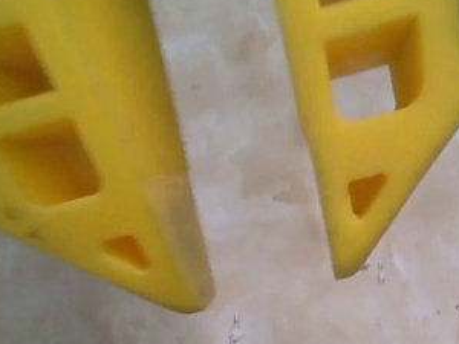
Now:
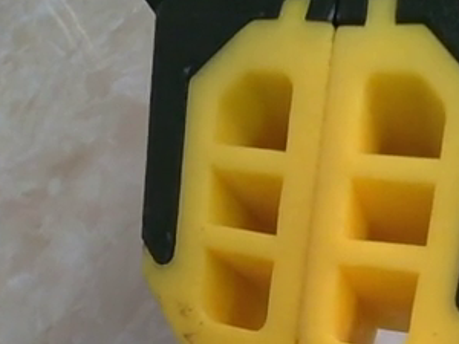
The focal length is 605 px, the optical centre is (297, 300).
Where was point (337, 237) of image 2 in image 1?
moved
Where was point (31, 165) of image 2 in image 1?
out of view
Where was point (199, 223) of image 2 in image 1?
moved
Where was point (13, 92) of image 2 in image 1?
out of view
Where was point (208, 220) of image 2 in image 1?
moved
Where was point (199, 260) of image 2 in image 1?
moved
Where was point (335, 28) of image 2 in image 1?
out of view
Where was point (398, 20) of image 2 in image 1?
out of view
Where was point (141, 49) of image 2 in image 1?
out of view
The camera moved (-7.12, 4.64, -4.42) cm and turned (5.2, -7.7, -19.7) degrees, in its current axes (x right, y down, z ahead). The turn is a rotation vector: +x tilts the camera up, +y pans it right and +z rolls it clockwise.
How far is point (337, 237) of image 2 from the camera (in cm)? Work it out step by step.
In image 1: it moved, so can't triangulate
Depth ≈ 7.6 cm
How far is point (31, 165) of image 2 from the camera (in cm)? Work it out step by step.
In image 1: out of view, so can't triangulate
Depth ≈ 46.2 cm
